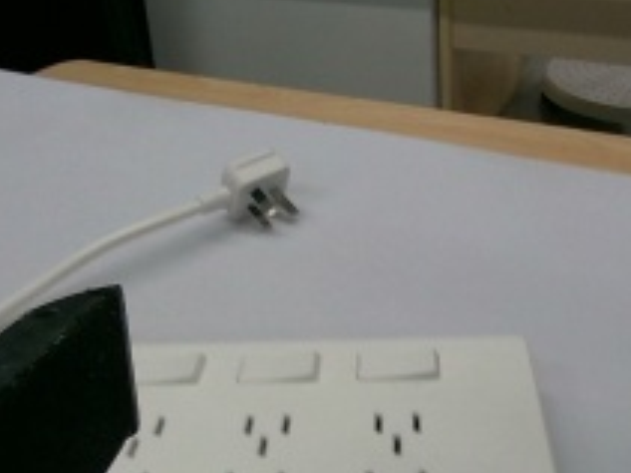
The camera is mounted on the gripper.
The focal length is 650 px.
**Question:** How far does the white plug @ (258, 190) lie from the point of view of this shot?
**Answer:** About 363 millimeters.

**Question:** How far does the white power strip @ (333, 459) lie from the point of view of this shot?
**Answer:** About 202 millimeters.

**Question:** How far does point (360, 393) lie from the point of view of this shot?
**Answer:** About 224 millimeters.

